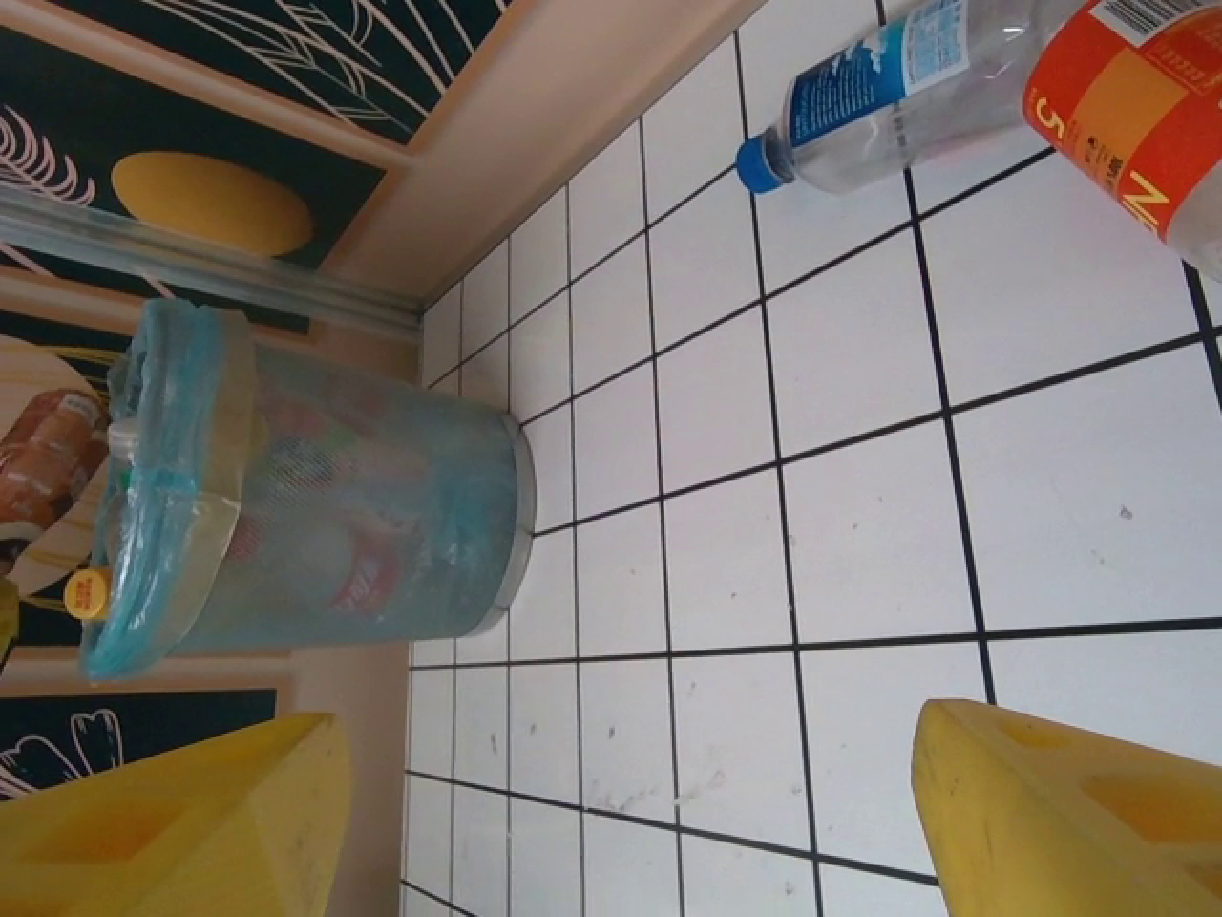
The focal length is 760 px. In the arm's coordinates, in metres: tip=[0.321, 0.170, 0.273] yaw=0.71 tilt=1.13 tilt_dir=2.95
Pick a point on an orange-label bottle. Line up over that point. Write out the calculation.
Orange-label bottle: at (1137, 115)
Going straight down, the gripper lands: right of the image
Offset right in the image ~ 0.027 m (as if seen from straight overhead; perspective puts the point's pixel left of the landing spot)
Offset up in the image ~ 0.184 m
Image right, in the arm's axes = (cos(yaw), sin(yaw)) = (cos(0.71), sin(0.71)) = (0.758, 0.652)
Image up, in the arm's axes = (-sin(yaw), cos(yaw)) = (-0.652, 0.758)
Move = offset right * image right + offset up * image up = 0.027 * (0.758, 0.652) + 0.184 * (-0.652, 0.758) = (-0.100, 0.157) m
Target = tip + move = (0.321, 0.170) + (-0.100, 0.157) = (0.221, 0.327) m
Length of the move = sqrt((-0.100)**2 + 0.157**2) = 0.186 m
Already lined up (within 0.02 m)? 0.186 >= 0.02, so no
